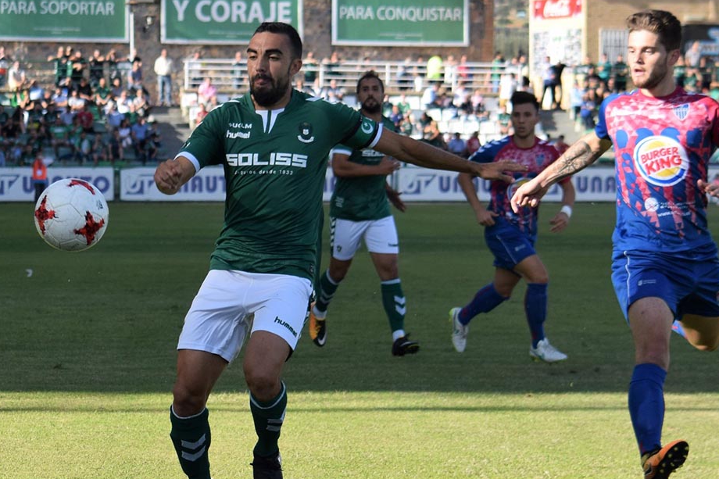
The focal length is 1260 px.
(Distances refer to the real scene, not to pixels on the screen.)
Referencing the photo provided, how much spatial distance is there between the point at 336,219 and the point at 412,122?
29.2 metres

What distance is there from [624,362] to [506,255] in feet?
4.28

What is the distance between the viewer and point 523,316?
13.4m

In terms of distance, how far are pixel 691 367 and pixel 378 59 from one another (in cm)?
4208

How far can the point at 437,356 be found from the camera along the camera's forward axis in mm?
10615

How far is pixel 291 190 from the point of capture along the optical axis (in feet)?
19.2

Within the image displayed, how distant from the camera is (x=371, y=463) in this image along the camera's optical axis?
264 inches

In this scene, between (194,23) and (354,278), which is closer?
(354,278)

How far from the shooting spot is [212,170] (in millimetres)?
33399

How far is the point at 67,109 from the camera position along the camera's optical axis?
37.7 meters

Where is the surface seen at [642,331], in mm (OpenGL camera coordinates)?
(1308, -427, -5819)

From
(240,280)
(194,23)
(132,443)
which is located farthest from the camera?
(194,23)

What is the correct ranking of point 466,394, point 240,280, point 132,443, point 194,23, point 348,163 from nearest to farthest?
point 240,280 → point 132,443 → point 466,394 → point 348,163 → point 194,23

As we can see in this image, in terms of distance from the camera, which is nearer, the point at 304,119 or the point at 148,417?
the point at 304,119

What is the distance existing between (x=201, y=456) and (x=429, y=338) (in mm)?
6174

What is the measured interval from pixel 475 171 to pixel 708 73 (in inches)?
1646

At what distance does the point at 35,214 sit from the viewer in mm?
6844

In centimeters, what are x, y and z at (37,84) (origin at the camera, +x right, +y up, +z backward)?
(-1015, 490, -3969)

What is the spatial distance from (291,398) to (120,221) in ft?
61.3

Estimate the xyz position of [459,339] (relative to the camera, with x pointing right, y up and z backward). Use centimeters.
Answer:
(87, -86, -1084)

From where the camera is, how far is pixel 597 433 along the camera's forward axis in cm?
755

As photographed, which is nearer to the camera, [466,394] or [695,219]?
[695,219]

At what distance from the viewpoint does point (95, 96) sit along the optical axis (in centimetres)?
3990
